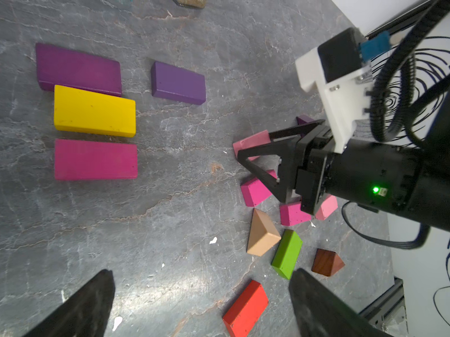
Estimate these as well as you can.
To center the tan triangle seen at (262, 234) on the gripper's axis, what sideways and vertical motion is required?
right 7.9 centimeters, down 8.7 centimeters
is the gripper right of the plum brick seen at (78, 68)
yes
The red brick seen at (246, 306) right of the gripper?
yes
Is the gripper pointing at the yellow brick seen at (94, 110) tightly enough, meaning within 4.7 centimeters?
no
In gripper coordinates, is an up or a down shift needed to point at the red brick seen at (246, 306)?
down
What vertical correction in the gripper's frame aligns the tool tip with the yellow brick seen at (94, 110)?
up 5.9 centimeters
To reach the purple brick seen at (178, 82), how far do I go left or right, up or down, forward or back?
left 2.4 centimeters, up 7.5 centimeters, forward 15.8 centimeters
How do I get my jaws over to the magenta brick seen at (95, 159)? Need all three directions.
left 8.6 centimeters, up 2.6 centimeters, forward 8.0 centimeters
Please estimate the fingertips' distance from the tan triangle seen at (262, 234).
16.5 centimeters
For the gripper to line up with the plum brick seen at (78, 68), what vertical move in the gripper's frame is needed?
up 8.8 centimeters
